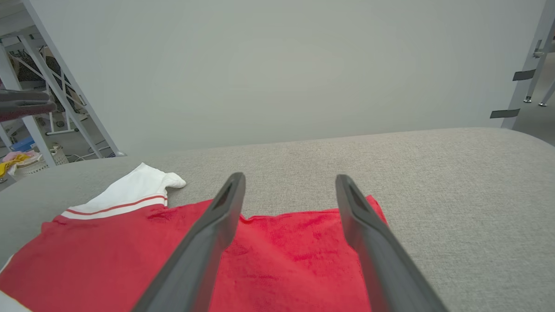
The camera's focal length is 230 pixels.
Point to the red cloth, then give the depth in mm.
(287, 252), 214mm

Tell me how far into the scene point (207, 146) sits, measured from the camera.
739mm

